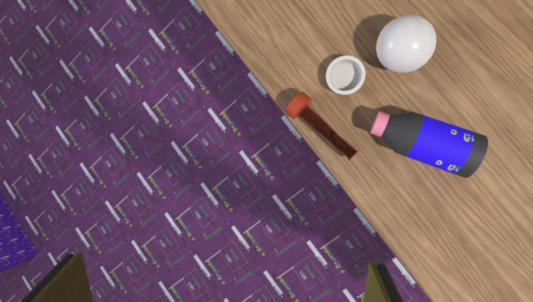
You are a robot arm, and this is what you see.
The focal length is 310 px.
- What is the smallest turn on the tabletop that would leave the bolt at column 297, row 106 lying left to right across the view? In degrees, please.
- around 43 deg
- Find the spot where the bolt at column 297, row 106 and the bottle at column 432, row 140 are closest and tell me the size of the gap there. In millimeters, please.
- around 26 mm
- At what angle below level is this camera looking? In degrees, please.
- around 75 deg
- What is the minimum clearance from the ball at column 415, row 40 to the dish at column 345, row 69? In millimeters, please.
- around 20 mm
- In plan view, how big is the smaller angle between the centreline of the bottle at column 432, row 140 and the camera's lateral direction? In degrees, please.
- around 21 deg
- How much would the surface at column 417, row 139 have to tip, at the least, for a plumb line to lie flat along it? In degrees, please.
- around 81 deg
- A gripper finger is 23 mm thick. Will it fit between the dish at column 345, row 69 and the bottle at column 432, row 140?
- yep
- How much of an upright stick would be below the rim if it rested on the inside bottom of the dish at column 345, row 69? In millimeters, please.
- around 15 mm
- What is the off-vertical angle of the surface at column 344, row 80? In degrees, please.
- around 90 deg
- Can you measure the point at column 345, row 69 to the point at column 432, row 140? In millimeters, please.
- around 146 mm
